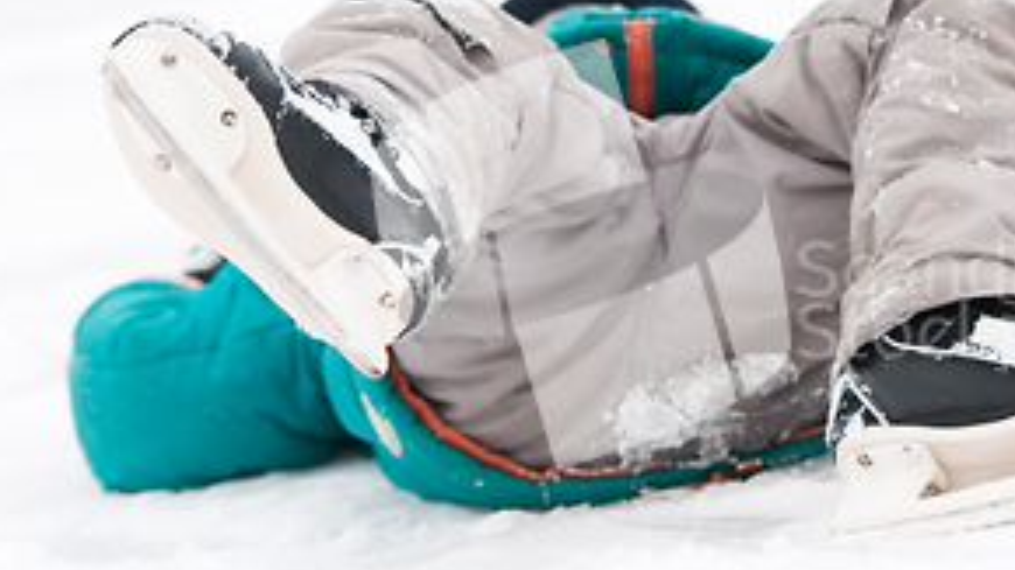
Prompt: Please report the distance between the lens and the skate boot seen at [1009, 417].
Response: 118 cm

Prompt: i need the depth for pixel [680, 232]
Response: 140 cm

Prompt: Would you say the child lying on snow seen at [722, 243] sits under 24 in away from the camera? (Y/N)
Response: N

